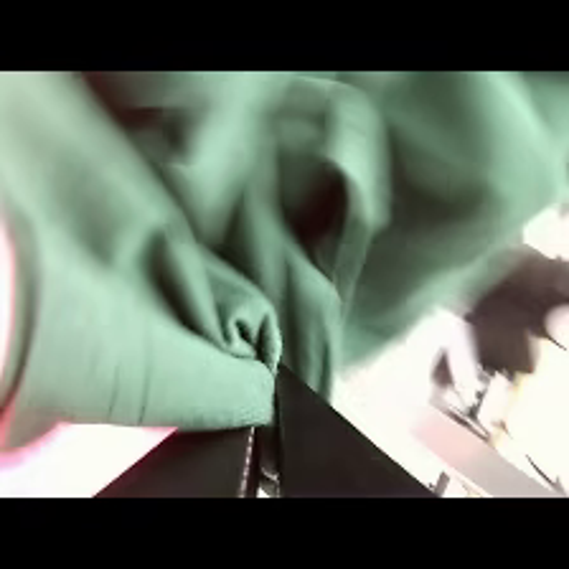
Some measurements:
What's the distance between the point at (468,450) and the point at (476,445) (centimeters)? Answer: Approx. 0.9 cm.
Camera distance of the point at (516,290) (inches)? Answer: Approx. 21.8 in.
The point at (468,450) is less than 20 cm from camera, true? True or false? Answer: False.
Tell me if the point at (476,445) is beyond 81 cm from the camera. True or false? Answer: False.
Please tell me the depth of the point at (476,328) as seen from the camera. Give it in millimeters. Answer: Approx. 600 mm.
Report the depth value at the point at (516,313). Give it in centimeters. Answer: Approx. 56.0 cm.
